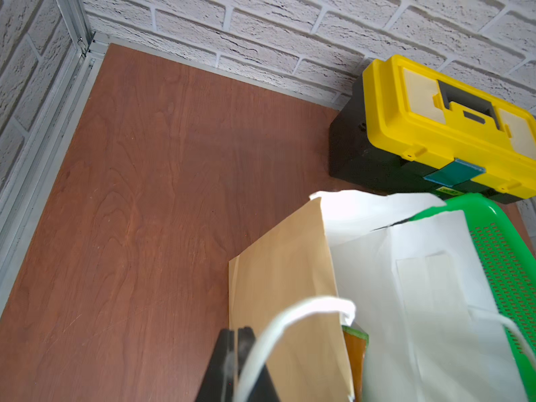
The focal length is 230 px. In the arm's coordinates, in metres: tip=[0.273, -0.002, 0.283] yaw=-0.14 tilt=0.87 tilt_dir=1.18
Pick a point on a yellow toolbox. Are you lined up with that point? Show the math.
Yellow toolbox: at (422, 133)
Where the gripper would land if lowered vertically: (189, 306)
Offset right in the image ≈ 0.327 m
Offset up in the image ≈ 0.234 m
Image right, in the arm's axes = (cos(yaw), sin(yaw)) = (cos(-0.14), sin(-0.14)) = (0.990, -0.140)
Image up, in the arm's axes = (-sin(yaw), cos(yaw)) = (0.140, 0.990)
Move = offset right × image right + offset up × image up = 0.327 × (0.990, -0.140) + 0.234 × (0.140, 0.990) = (0.356, 0.186) m
Target = tip + move = (0.273, -0.002) + (0.356, 0.186) = (0.629, 0.184) m
Distance to move = √(0.356² + 0.186²) = 0.402 m
Lined up (within 0.02 m)? 0.402 ≥ 0.02, so no
